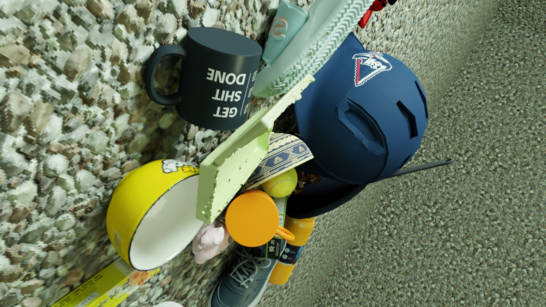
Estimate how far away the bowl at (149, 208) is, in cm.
40.7
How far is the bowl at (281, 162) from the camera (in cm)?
58.7
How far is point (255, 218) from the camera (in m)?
0.57
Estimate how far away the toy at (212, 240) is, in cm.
60.0
